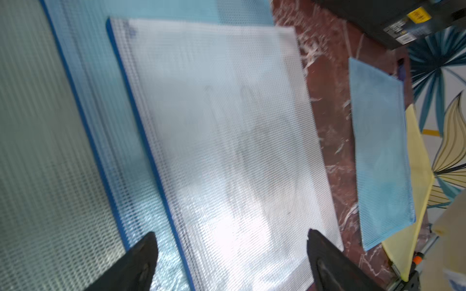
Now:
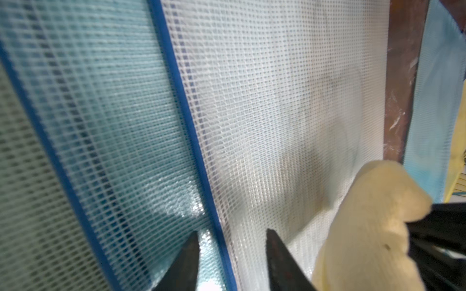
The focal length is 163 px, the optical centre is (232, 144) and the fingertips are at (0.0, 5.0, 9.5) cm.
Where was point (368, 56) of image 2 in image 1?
[294, 108]
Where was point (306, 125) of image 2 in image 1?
[244, 161]
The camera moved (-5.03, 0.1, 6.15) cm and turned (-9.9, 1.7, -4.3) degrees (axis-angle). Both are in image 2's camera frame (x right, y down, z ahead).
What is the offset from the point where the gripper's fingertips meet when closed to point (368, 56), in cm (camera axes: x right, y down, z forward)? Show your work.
In image 1: (294, 108)
Lens distortion: small
Without the rotation = (294, 108) rotated by (9.9, -1.7, 4.3) degrees = (295, 83)
Shift in x = 295 - 368 = -73 px
Pixels from centre = 295 - 232 = 63 px
Depth = (focal length * move right - pixels from centre * move ahead) / shift = (163 * (-5.03) - 63 * 6.15) / (-73) = (-819.89 - 387.45) / (-73) = -1207.34 / (-73) = 16.5 cm
Right of the camera ~ 13.8 cm
Down from the camera ~ -8.3 cm
From the fingertips = (right, down, depth) - fingertips = (13.8, -8.3, 16.5) - (0.0, 5.0, 9.5) = (13.8, -13.3, 7.0) cm
Would the fingertips close on that exact spot? no
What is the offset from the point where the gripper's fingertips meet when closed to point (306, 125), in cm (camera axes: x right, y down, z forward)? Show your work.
In image 1: (244, 161)
Lens distortion: small
Without the rotation = (244, 161) rotated by (9.9, -1.7, 4.3) degrees = (239, 133)
Shift in x = 239 - 306 = -67 px
Pixels from centre = 239 - 232 = 7 px
Depth = (focal length * move right - pixels from centre * move ahead) / shift = (163 * (-5.03) - 7 * 6.15) / (-67) = (-819.89 - 43.05) / (-67) = -862.94 / (-67) = 12.9 cm
Right of the camera = (x - centre x) * depth / focal length = (306 - 232) * 12.9 / 163 = 5.9 cm
Down from the camera = (y - centre y) * depth / focal length = (125 - 144) * 12.9 / 163 = -1.5 cm
From the fingertips = (right, down, depth) - fingertips = (5.9, -1.5, 12.9) - (0.0, 5.0, 9.5) = (5.9, -6.5, 3.4) cm
Would the fingertips close on that exact spot? no
